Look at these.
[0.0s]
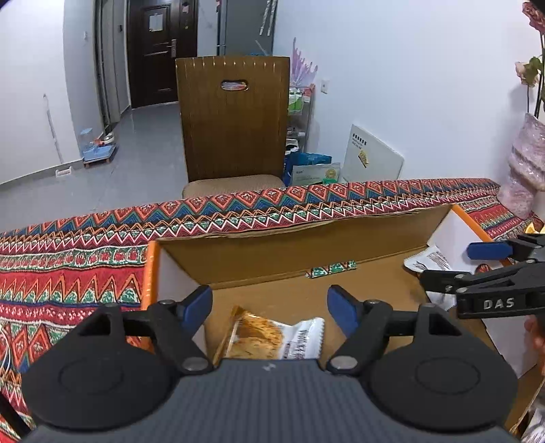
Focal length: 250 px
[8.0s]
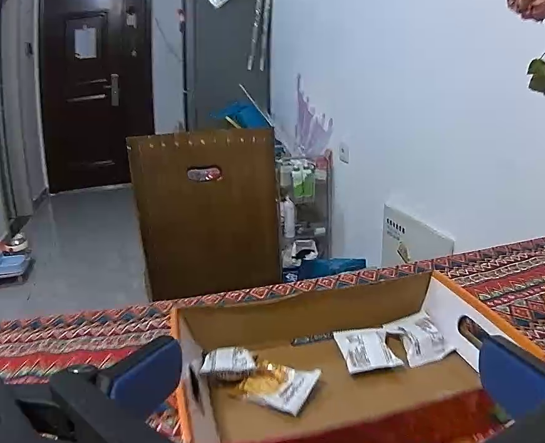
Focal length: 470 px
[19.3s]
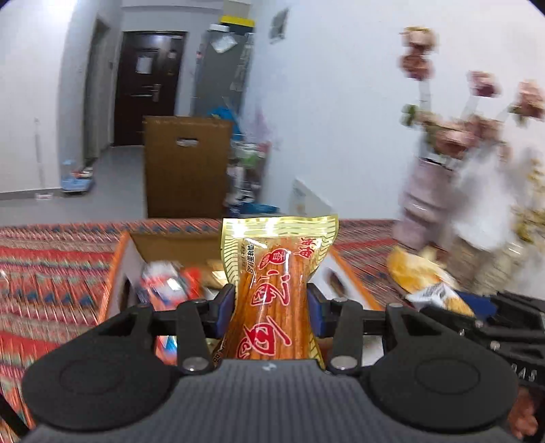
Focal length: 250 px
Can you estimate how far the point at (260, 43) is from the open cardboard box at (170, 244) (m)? 2.533 metres
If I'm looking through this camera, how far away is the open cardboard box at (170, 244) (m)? 0.384 metres
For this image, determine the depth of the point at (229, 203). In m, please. 2.059 metres
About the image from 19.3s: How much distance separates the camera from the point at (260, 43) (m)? 2.091 metres
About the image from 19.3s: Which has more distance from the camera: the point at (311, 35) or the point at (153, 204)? The point at (311, 35)
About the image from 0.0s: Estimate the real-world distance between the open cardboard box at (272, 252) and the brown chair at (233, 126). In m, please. 0.717 metres
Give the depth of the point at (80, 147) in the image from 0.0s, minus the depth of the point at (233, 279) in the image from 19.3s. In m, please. 1.672 metres
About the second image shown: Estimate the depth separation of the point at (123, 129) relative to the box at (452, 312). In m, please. 3.968 metres
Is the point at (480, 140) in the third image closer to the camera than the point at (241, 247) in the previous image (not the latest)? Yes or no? Yes
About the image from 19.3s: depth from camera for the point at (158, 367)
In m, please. 0.053 metres
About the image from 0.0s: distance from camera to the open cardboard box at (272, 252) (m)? 0.220 metres
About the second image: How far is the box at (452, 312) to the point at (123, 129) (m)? 4.448 metres
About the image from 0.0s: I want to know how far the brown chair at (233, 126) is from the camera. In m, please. 0.823 metres
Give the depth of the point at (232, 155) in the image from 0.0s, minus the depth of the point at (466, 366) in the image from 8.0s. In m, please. 0.404 metres
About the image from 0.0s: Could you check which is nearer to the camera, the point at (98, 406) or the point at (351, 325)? The point at (98, 406)
